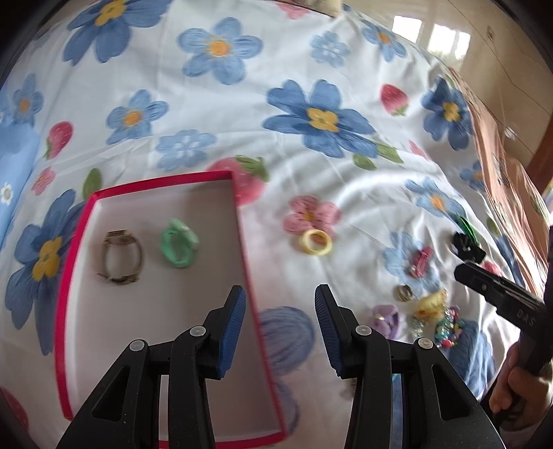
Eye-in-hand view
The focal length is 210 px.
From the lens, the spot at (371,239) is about 27.3 centimeters away.
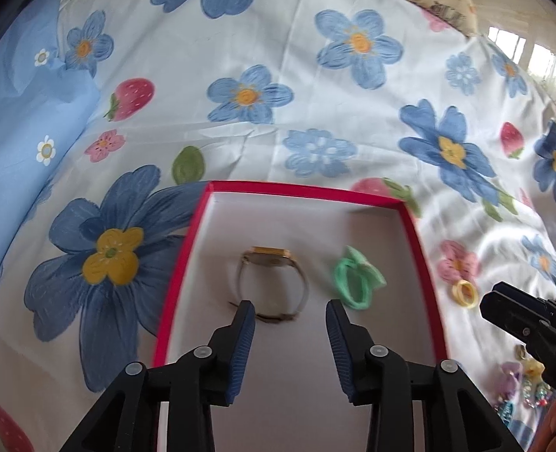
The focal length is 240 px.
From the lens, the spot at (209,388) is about 6.1 centimeters away.
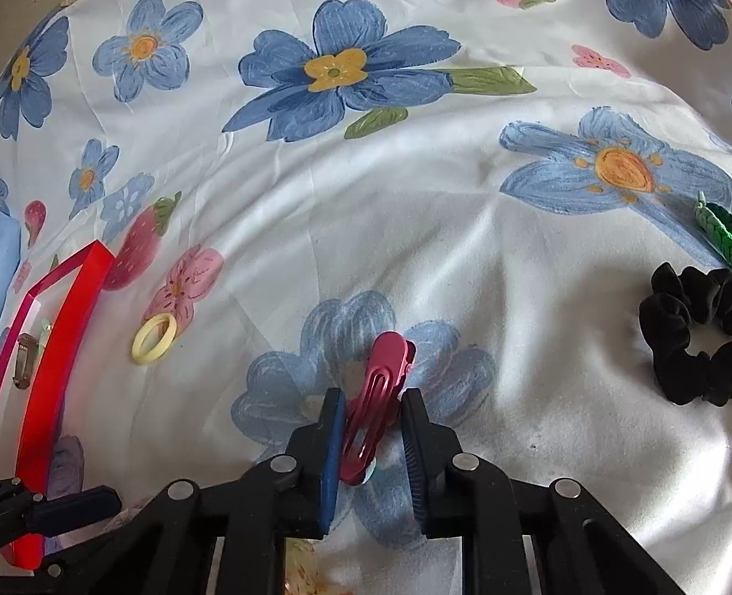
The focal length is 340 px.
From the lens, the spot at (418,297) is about 14.5 centimeters away.
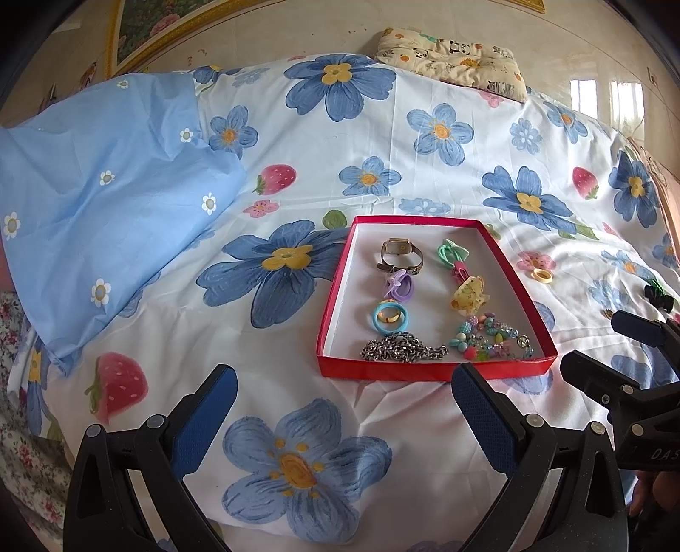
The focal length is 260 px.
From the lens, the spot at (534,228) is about 43.6 centimeters away.
